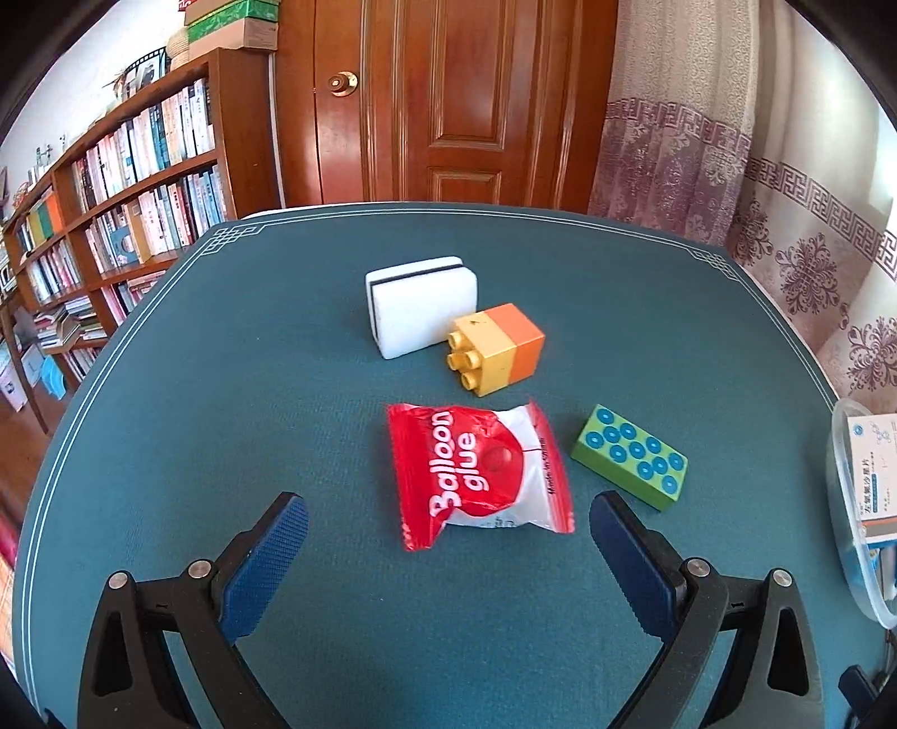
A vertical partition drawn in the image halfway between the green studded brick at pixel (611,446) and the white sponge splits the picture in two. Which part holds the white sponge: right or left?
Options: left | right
left
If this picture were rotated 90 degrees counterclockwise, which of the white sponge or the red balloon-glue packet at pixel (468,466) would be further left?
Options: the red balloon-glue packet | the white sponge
the white sponge
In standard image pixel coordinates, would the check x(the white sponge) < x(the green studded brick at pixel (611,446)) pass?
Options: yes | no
yes
